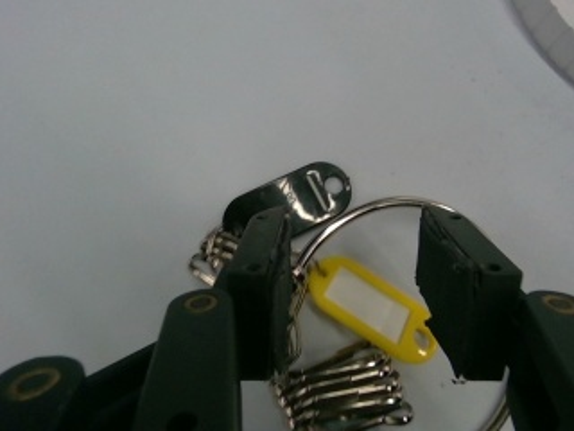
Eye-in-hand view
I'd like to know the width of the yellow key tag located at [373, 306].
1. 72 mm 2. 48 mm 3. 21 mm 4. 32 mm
3
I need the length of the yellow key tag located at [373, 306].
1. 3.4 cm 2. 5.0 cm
2
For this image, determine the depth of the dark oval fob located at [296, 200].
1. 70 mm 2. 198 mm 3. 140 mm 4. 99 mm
3
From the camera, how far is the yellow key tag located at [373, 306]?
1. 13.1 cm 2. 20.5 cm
1
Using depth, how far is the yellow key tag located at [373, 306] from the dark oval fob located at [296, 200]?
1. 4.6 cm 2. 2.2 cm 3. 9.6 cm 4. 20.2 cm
1
